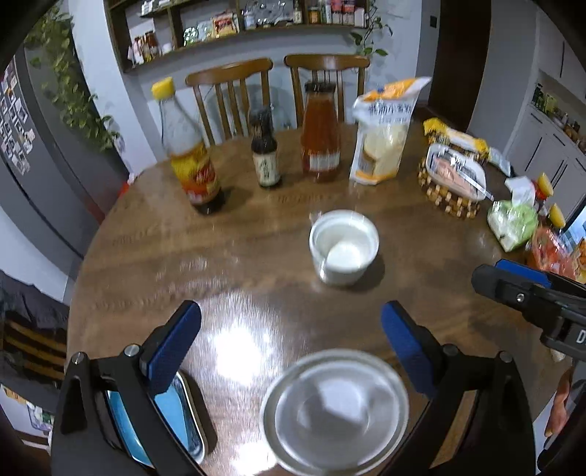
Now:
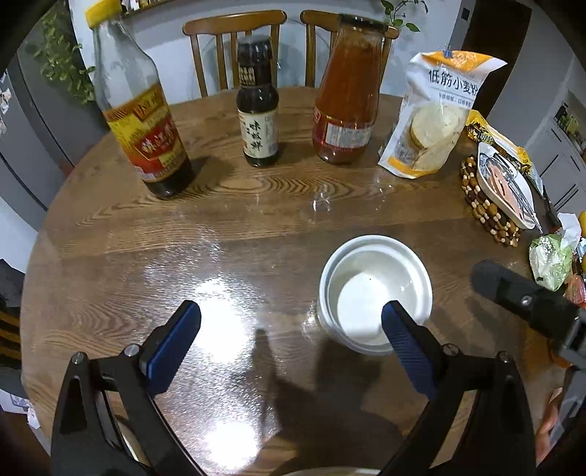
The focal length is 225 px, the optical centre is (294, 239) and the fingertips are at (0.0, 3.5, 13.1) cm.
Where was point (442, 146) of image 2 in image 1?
[389, 156]
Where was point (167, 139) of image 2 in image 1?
[210, 174]
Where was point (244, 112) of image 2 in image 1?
[257, 155]
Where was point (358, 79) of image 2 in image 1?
[323, 123]
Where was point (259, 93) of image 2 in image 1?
[264, 141]
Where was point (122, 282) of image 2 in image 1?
[179, 270]
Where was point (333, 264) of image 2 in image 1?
[315, 232]
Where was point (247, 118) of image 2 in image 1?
[259, 158]
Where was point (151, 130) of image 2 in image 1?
[202, 167]
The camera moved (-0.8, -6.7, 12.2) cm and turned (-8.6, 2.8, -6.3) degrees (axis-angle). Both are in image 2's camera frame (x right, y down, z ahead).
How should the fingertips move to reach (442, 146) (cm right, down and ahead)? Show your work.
Match in image 1: (389, 156)
Lens distortion: too large to triangulate
Estimated depth: about 21.9 cm
Right of the camera: about 18.5 cm
Down from the camera: about -11.6 cm
From the fingertips = (right, down, depth) - fingertips = (18.5, -11.6, 21.9) - (0.0, 3.5, 13.1) = (18.5, -15.1, 8.8) cm
Between the fingers? no
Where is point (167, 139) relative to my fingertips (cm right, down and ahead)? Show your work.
Match in image 1: (210, 174)
Lens distortion: too large to triangulate
Estimated depth: about 18.4 cm
Right of the camera: about -12.7 cm
Down from the camera: about -10.1 cm
From the fingertips = (right, down, depth) - fingertips = (-12.7, -10.1, 18.4) - (0.0, 3.5, 13.1) = (-12.7, -13.6, 5.3) cm
Between the fingers? no
